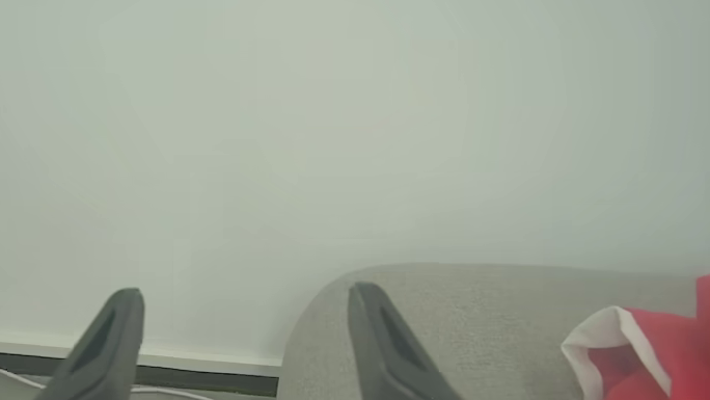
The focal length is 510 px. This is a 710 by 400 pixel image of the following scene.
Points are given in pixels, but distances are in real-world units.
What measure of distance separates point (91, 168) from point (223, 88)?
0.659 feet

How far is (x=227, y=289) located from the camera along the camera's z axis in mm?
695

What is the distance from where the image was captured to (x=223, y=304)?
70.7cm

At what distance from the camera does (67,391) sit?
0.072m

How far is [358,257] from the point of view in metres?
0.680

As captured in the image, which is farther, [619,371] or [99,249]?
[99,249]

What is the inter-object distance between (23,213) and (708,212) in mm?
841

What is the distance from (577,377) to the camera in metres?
0.355

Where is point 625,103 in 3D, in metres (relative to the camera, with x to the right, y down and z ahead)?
(0.272, -0.097, 0.606)

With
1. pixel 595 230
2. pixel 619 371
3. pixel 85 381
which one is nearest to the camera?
pixel 85 381

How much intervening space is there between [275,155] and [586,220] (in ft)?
1.235

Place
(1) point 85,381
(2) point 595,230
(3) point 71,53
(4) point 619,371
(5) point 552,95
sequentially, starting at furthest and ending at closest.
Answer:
(2) point 595,230 → (5) point 552,95 → (3) point 71,53 → (4) point 619,371 → (1) point 85,381

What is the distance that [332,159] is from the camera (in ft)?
2.019

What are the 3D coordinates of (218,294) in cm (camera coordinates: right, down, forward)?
(-19.2, 13.4, 69.9)

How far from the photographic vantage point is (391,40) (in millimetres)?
560

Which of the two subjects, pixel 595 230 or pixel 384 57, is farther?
pixel 595 230

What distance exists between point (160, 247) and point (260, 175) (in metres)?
0.178

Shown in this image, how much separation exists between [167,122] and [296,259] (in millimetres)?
242

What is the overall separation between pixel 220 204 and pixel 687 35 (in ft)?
1.670

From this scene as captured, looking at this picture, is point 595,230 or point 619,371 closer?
point 619,371

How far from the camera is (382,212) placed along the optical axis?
0.654 m

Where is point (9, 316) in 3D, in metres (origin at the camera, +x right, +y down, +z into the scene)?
(-0.536, 0.178, 0.695)

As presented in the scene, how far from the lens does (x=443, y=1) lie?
54.7 centimetres
